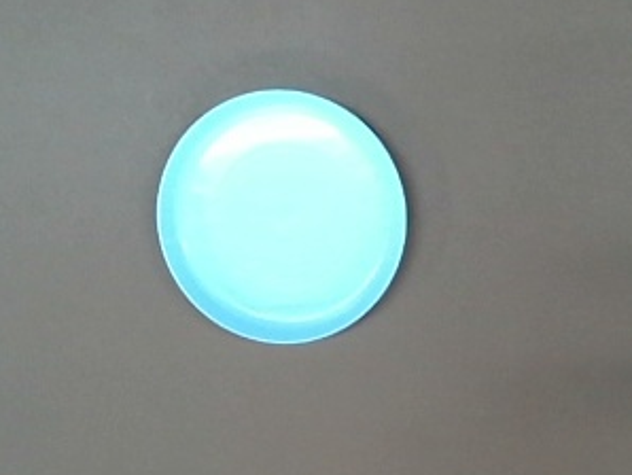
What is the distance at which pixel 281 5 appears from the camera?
0.617 m

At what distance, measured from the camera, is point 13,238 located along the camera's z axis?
0.666 meters

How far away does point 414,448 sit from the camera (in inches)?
24.93

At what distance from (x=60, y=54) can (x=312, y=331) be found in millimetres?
277

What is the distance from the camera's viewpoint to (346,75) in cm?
61.4

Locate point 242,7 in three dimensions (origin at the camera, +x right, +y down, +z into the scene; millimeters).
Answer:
(-51, -163, 621)

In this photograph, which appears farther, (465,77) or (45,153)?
(45,153)

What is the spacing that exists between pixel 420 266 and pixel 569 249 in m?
0.111

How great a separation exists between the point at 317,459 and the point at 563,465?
19.5 centimetres

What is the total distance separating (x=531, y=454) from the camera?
0.619m

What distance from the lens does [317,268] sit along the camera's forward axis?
24.60 inches

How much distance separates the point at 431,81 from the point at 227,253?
0.197 m

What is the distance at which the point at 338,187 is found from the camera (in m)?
0.617

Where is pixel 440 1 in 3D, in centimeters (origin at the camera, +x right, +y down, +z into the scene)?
(8.9, -16.6, 59.9)

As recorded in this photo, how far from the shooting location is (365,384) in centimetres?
63.4

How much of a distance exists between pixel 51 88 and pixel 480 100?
31.8cm

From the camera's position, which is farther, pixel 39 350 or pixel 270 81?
pixel 39 350

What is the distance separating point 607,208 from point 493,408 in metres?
0.174

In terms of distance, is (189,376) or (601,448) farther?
(189,376)

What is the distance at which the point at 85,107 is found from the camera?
2.121 feet

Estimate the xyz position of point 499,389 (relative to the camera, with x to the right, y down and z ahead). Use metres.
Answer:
(0.142, 0.117, 0.618)
